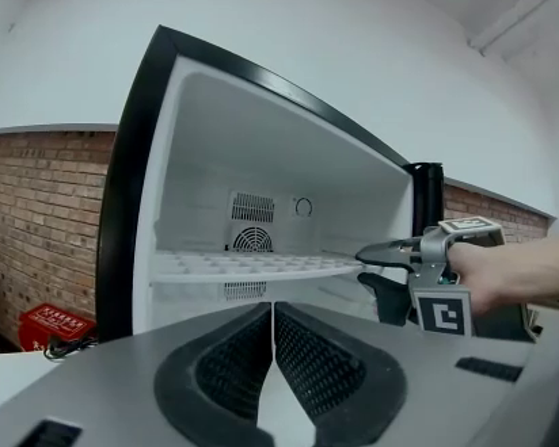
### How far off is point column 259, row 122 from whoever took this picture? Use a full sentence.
The range from the camera to point column 259, row 122 is 17.4 centimetres.

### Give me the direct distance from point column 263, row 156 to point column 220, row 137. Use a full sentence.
Point column 263, row 156 and point column 220, row 137 sit about 7.4 centimetres from each other.

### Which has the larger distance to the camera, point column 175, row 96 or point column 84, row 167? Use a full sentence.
Of point column 175, row 96 and point column 84, row 167, the more remote from the camera is point column 84, row 167.

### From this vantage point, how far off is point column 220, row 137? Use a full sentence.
Point column 220, row 137 is at a depth of 20.4 centimetres.

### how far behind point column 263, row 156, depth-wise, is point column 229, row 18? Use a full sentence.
The offset in depth of point column 229, row 18 relative to point column 263, row 156 is 42.6 centimetres.

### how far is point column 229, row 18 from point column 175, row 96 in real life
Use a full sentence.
The distance of point column 175, row 96 from point column 229, row 18 is about 108.7 centimetres.

